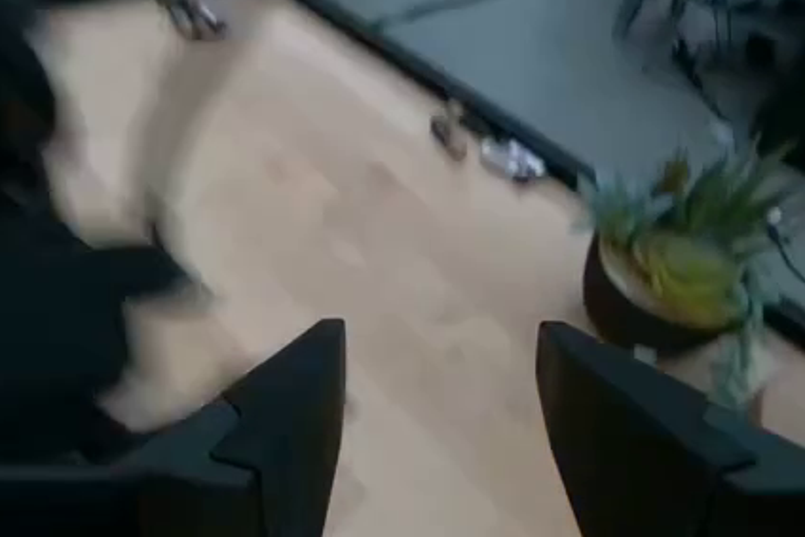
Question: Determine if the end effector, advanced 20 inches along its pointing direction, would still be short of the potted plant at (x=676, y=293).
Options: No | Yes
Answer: No

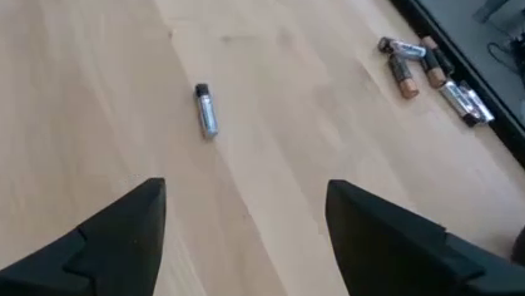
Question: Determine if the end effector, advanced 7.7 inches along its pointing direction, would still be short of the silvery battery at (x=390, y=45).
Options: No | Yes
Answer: Yes

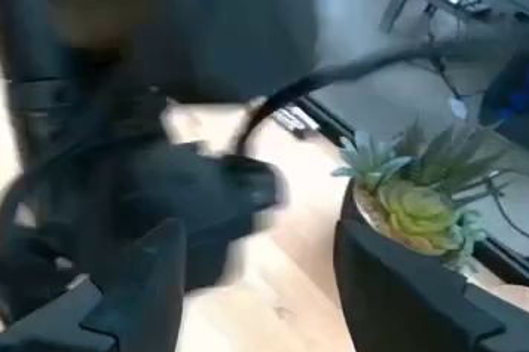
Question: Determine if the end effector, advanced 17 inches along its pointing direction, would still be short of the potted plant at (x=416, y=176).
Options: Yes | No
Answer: No

